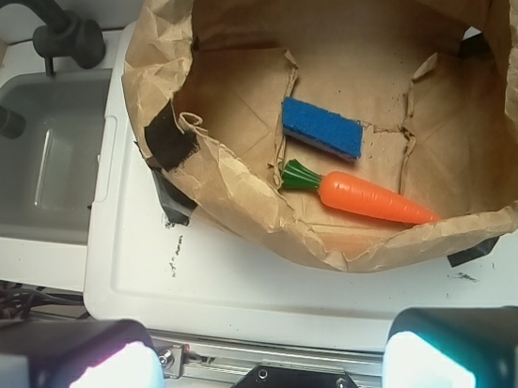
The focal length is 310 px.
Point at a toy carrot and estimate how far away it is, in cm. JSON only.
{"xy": [343, 192], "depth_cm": 23.6}
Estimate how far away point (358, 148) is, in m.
0.244
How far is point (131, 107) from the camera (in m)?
0.174
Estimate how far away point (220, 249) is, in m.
0.262
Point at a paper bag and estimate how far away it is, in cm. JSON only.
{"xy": [460, 138], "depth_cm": 24.6}
